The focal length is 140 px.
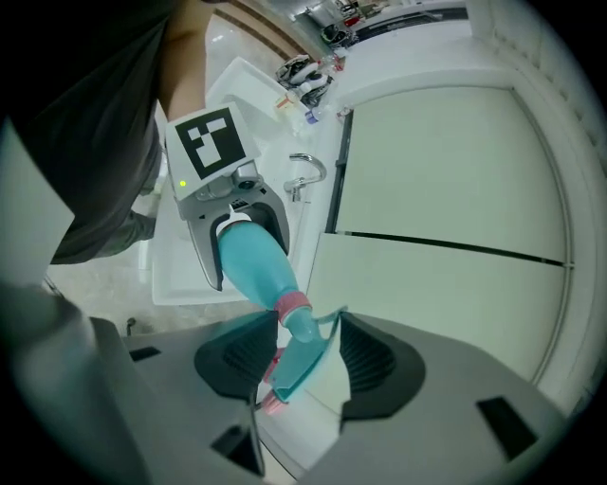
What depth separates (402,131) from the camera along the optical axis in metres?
1.049

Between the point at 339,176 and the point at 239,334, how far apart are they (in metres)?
1.802

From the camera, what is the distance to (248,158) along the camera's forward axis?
12.9 cm

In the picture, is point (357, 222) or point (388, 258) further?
point (357, 222)

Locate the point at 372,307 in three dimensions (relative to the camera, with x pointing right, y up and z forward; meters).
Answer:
(0.531, -0.522, 1.030)

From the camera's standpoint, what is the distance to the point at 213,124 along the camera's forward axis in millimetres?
93

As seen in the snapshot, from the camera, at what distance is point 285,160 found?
2.148 ft

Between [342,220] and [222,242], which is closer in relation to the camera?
[222,242]

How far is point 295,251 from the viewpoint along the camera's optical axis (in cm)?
134.9

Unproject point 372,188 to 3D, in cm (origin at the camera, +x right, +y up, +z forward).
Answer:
(62.5, 51.1, 123.2)

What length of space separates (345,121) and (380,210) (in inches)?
60.22

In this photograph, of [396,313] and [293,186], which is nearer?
[293,186]

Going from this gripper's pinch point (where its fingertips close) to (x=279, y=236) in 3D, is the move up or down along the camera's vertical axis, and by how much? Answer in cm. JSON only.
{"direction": "up", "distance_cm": 6.2}

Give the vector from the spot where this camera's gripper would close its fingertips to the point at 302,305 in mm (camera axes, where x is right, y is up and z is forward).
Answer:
(4, -4, 16)

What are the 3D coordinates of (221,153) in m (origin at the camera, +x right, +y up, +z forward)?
(-0.076, 0.080, 0.106)

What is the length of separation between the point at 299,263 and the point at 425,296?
1.094m

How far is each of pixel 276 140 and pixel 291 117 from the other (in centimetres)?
14.3

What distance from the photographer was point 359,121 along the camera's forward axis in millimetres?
1418

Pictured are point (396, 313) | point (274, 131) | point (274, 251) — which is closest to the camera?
point (274, 251)

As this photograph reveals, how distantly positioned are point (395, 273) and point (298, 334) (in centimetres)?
110.2

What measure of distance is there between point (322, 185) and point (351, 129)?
0.919 meters

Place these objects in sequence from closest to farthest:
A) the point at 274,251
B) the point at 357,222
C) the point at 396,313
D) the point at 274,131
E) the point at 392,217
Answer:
the point at 274,251 < the point at 274,131 < the point at 396,313 < the point at 392,217 < the point at 357,222

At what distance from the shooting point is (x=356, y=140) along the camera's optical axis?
1.427 m

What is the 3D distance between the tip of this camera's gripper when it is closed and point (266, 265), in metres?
0.059

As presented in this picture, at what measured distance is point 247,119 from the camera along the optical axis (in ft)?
1.717

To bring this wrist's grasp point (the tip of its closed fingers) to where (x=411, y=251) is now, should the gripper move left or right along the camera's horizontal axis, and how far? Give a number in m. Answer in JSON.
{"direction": "right", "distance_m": 0.781}

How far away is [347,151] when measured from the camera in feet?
5.174
